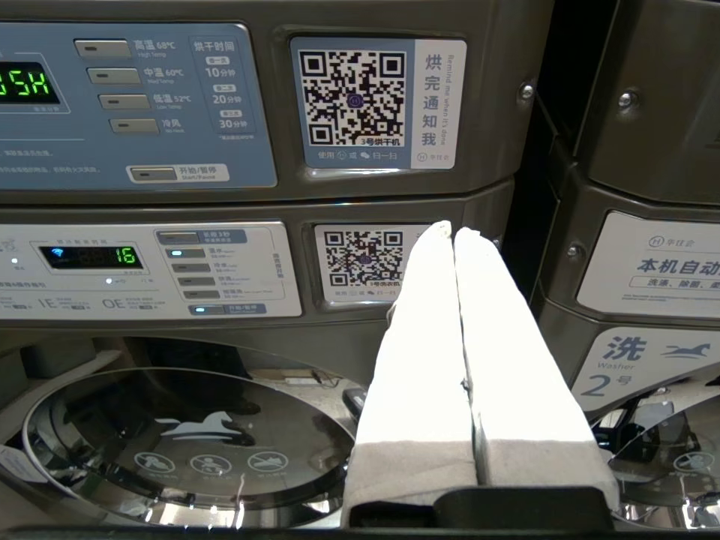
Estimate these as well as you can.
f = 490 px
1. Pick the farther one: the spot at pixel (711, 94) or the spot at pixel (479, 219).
The spot at pixel (479, 219).
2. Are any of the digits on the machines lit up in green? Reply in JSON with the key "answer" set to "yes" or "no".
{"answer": "yes"}
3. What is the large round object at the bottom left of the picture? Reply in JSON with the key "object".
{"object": "washing machine door"}
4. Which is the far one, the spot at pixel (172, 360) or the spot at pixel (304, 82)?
The spot at pixel (172, 360).
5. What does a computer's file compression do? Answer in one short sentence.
It makes files smaller so they take up less storage space.
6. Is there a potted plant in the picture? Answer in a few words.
No, there isn't.
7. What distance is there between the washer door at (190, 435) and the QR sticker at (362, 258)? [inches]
15.3 inches.
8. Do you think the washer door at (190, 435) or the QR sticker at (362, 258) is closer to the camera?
The QR sticker.
